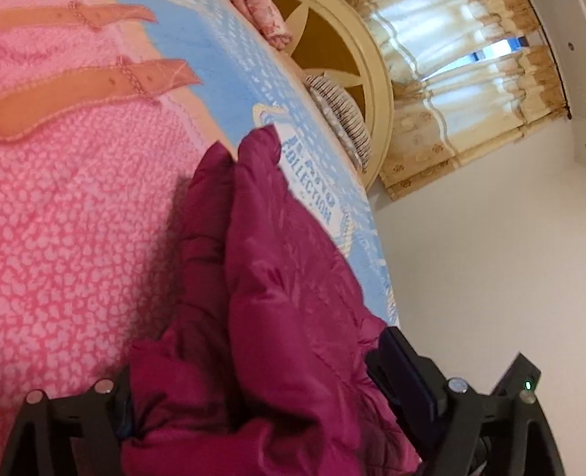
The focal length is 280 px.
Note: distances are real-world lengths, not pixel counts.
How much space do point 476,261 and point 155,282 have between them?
1971mm

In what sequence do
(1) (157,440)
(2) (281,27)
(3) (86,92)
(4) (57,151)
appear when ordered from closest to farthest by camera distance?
(1) (157,440), (4) (57,151), (3) (86,92), (2) (281,27)

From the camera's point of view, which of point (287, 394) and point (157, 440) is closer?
point (157, 440)

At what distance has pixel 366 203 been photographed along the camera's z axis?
3.820ft

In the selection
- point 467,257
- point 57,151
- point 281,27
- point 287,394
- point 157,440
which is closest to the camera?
point 157,440

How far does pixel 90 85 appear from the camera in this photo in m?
0.13

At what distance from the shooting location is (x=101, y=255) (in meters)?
0.11

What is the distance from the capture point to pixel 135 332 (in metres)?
0.11

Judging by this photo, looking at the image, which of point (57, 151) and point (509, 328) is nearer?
point (57, 151)

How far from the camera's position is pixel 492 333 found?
115.4cm

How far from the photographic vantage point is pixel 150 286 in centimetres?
13.2

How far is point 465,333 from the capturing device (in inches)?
50.03

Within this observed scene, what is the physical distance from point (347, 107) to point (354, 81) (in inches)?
11.81

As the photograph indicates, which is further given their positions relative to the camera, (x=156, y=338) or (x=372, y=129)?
(x=372, y=129)

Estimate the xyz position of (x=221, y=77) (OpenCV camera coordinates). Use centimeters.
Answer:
(-10.6, -24.7, 35.8)

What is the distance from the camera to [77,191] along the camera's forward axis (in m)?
0.11

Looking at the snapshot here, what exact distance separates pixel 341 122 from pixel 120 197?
1.47m

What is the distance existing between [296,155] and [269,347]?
0.46 metres

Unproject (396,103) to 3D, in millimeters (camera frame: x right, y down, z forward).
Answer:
(706, -920, 1615)

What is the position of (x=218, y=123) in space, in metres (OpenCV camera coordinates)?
(-0.084, -0.132, 0.288)

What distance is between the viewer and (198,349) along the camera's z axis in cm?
9.9

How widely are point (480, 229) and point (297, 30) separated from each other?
188.7 cm

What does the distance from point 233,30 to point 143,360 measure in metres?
0.81
